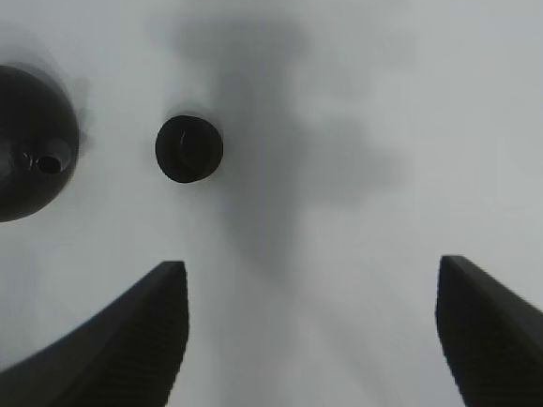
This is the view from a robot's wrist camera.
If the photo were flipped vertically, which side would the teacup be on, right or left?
left

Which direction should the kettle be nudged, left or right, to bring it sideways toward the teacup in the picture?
right

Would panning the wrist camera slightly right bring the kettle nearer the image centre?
no

